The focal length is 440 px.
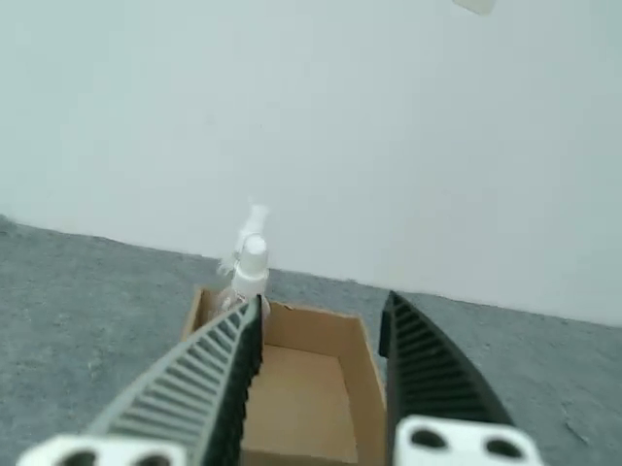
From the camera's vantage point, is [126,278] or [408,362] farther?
[126,278]

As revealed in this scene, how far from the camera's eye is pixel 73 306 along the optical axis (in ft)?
1.442

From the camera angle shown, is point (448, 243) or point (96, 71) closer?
point (96, 71)

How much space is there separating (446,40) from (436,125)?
0.098 metres

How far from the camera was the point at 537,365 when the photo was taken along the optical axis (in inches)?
22.67

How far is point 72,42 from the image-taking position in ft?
1.455

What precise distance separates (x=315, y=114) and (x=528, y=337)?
0.434 metres

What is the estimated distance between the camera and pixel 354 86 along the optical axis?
0.502 meters

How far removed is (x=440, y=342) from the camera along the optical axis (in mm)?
106

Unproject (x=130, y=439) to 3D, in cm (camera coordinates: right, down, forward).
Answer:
(-3.1, 3.5, 7.6)

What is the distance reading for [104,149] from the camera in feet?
1.656

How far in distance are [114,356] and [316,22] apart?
386 mm

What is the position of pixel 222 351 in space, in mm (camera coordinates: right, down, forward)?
(-20, 26, 101)

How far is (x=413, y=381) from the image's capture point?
0.316ft

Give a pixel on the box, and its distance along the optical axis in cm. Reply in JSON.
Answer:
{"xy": [302, 389], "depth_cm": 40.7}

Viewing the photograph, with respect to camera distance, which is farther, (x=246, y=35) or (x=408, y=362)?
(x=246, y=35)

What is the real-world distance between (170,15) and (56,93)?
14.9cm

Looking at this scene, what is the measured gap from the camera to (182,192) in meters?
0.549
